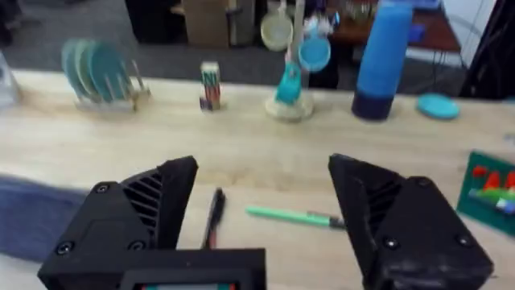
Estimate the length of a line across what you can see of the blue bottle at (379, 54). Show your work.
True size ≈ 7.0 cm
Edges: (364, 49), (403, 62)
Size in pixels = √((403 - 364)² + (62 - 49)²) = 41 px
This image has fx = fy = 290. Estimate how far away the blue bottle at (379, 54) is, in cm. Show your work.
Distance from the camera = focal length · true size / size in pixels = 290 · 7.0 / 41 = 49.5 cm
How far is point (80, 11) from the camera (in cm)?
430.3
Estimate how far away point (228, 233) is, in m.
0.381
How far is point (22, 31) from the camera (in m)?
3.656
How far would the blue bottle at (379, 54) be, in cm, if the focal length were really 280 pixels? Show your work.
Distance from the camera = focal length · true size / size in pixels = 280 · 7.0 / 41 = 47.8 cm
